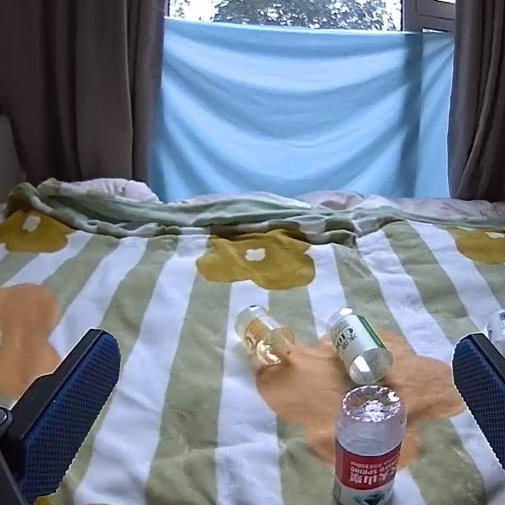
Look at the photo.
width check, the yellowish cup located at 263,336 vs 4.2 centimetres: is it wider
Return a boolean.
True
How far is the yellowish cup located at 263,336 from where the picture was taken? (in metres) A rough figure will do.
Around 0.56 metres.
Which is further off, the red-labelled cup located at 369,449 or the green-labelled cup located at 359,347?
I think the green-labelled cup.
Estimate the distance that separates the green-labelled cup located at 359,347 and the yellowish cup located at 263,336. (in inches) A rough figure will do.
It's about 5 inches.
